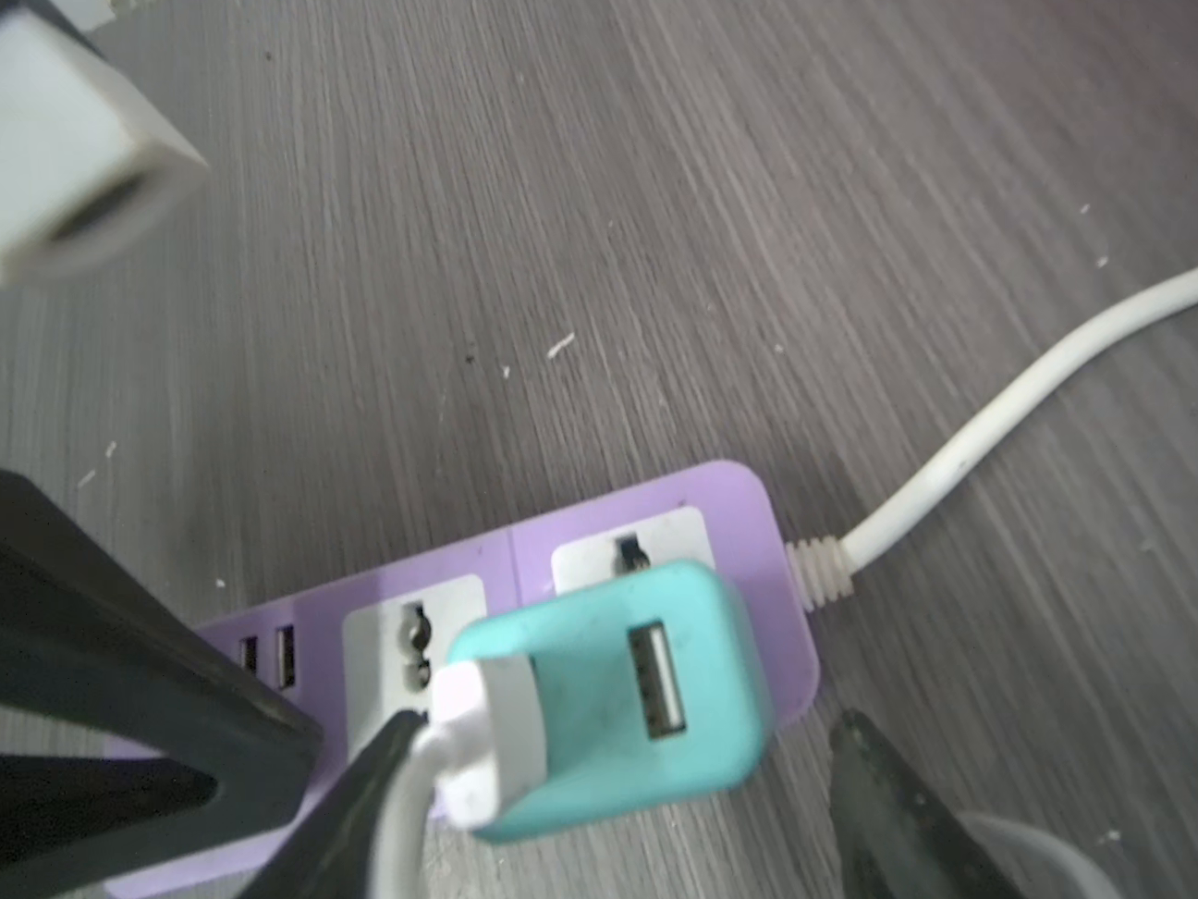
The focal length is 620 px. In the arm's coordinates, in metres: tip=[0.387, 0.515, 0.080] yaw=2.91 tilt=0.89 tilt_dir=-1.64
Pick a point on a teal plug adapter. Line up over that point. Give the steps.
Teal plug adapter: pixel (639, 647)
Going straight down, the gripper lands at: (655, 738)
Error right in the picture ~ 0.003 m
Error up in the picture ~ 0.011 m
Picture right, in the arm's axes = (cos(yaw), sin(yaw)) = (cos(2.91), sin(2.91)) = (-0.973, 0.230)
Picture up, in the arm's axes = (-sin(yaw), cos(yaw)) = (-0.230, -0.973)
Move = error right * picture right + error up * picture up = 0.003 * (-0.973, 0.230) + 0.011 * (-0.230, -0.973) = (-0.005, -0.010) m
Target = tip + move = (0.387, 0.515) + (-0.005, -0.010) = (0.382, 0.505) m
Distance to move = sqrt((-0.005)**2 + (-0.010)**2) = 0.011 m
Already lined up (within 0.02 m)? 0.011 < 0.02, so yes
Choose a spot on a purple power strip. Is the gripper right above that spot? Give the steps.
Purple power strip: pixel (509, 555)
Going straight down, the gripper lands at: (655, 738)
Error right in the picture ~ -0.035 m
Error up in the picture ~ 0.030 m
Picture right, in the arm's axes = (cos(yaw), sin(yaw)) = (cos(2.91), sin(2.91)) = (-0.973, 0.230)
Picture up, in the arm's axes = (-sin(yaw), cos(yaw)) = (-0.230, -0.973)
Move = error right * picture right + error up * picture up = -0.035 * (-0.973, 0.230) + 0.030 * (-0.230, -0.973) = (0.027, -0.037) m
Target = tip + move = (0.387, 0.515) + (0.027, -0.037) = (0.414, 0.478) m
Distance to move = sqrt(0.027**2 + (-0.037)**2) = 0.046 m
Lined up (within 0.02 m)? 0.046 >= 0.02, so no
